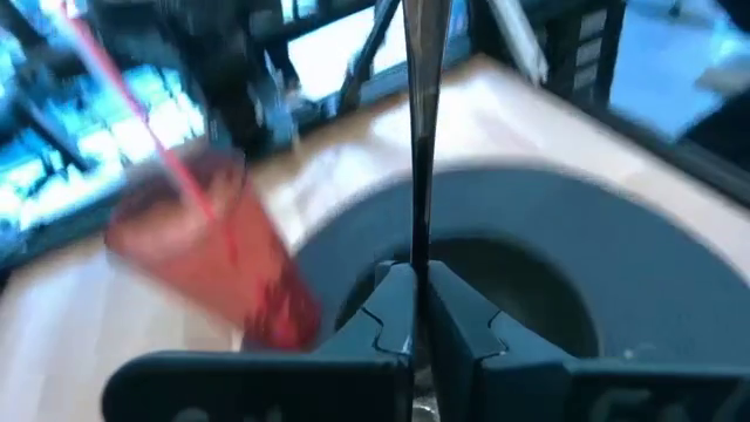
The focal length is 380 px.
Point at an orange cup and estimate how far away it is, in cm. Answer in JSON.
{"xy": [219, 259], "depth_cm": 22.3}
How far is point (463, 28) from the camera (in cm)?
55.2
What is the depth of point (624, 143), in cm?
37.9
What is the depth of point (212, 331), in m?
0.357
